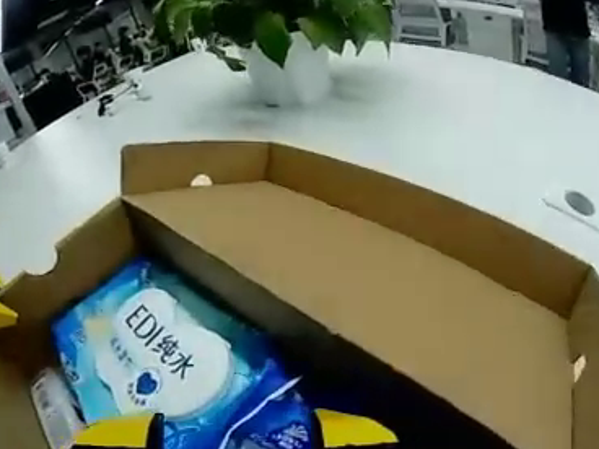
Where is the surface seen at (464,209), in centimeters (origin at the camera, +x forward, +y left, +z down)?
(22.2, -11.7, -1.3)

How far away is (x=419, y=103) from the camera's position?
498 mm

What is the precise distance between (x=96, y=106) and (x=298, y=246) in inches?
48.55

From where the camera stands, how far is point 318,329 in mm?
125

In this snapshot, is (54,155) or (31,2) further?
(31,2)

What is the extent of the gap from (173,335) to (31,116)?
8.678 feet

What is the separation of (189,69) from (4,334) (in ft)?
3.820

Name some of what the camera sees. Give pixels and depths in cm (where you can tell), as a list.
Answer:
- potted plant [282, 2]: 40.6 cm
- round cable port [580, 202]

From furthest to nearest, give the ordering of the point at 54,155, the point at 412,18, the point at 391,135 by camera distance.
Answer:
1. the point at 412,18
2. the point at 54,155
3. the point at 391,135

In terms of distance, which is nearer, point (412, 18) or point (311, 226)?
point (311, 226)

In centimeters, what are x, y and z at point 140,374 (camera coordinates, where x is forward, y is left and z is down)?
(16.7, 8.9, 8.6)

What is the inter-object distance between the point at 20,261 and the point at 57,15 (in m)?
6.639

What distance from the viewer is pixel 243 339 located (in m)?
0.172

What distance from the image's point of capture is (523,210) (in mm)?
279

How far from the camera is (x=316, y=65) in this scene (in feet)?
1.709

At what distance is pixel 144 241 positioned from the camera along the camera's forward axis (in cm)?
23.5

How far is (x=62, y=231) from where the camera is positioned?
0.384m

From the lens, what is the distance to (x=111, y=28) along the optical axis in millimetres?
4914
